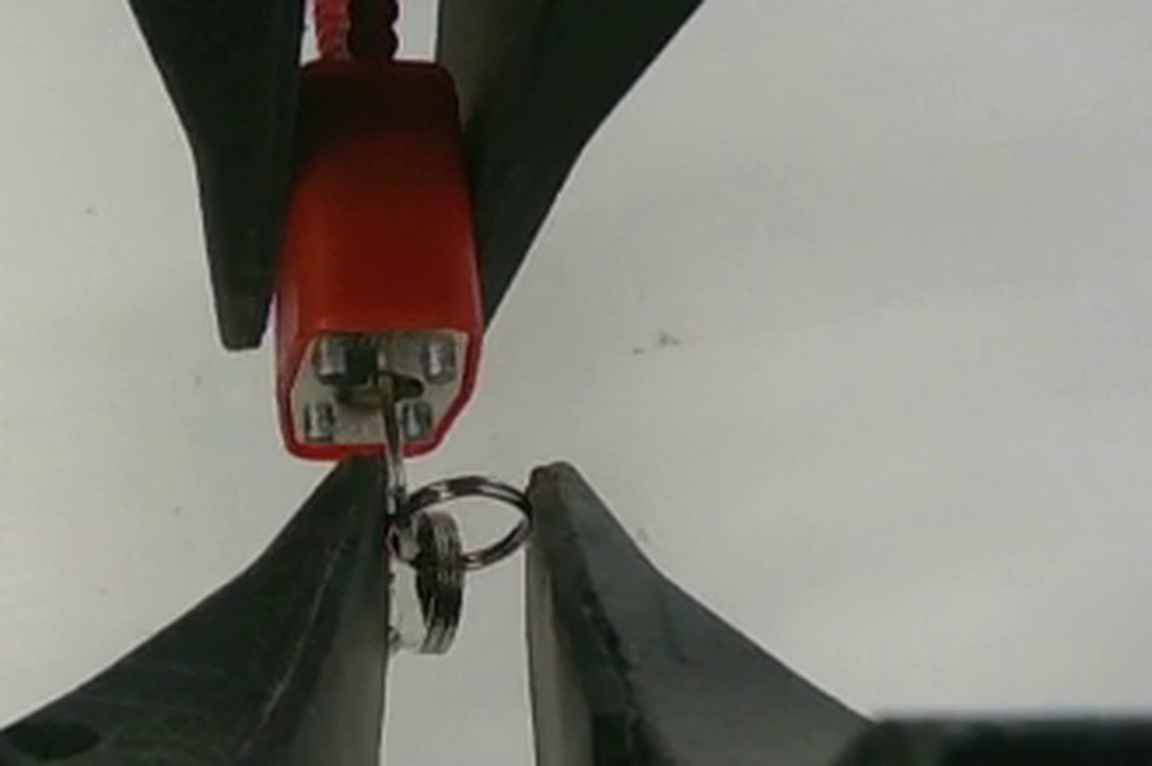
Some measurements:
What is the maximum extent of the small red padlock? approximately 0.039 m
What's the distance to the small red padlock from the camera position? approximately 0.126 m
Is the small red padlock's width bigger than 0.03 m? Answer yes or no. no
